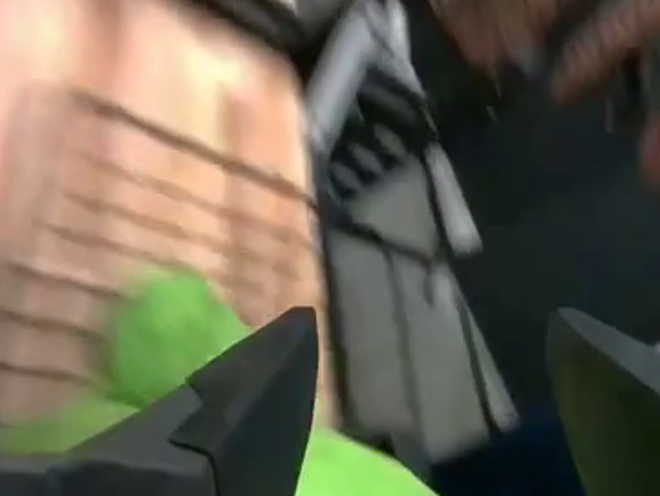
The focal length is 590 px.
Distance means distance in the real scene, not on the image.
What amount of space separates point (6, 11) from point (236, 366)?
0.432 m

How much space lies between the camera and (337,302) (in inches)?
20.66

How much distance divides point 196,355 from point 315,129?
0.319 meters

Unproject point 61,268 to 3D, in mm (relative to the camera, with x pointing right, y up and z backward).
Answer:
(-158, -12, -365)

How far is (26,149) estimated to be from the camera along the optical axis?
0.384 m

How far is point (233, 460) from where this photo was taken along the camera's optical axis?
0.207ft

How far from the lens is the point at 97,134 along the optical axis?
0.425 meters

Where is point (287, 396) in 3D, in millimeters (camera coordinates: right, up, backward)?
(-6, -20, -83)

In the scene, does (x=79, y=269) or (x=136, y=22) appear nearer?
(x=79, y=269)

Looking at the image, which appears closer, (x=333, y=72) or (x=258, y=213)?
(x=258, y=213)

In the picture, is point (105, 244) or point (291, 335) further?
point (105, 244)

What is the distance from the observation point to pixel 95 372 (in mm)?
352

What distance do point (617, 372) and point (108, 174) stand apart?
1.296 ft

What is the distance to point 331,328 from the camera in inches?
19.73

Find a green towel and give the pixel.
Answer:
(163, 350)

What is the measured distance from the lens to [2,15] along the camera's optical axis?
41.3 centimetres

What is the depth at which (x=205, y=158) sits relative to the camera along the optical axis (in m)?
0.487
